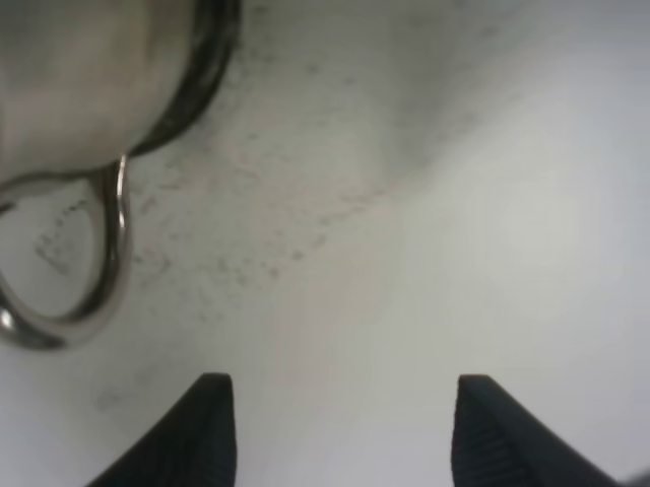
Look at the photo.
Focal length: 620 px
**Question:** Is the surface at (x=446, y=101) nearer the camera than the surface at (x=525, y=362), or is it the reverse?
**Answer:** The surface at (x=446, y=101).

**Question:** The surface at (x=376, y=181) is less than 40 cm from camera, true?
**Answer:** Yep.

**Question:** Camera distance of the surface at (x=344, y=20)?
**Answer:** Approx. 15 cm.

**Question:** What is the direct line distance between the surface at (x=561, y=147) and the surface at (x=446, y=101)?
**Answer:** Approx. 3 cm.

**Question:** Please report the distance between the lens and the surface at (x=561, y=147).
**Answer:** Approx. 16 cm.

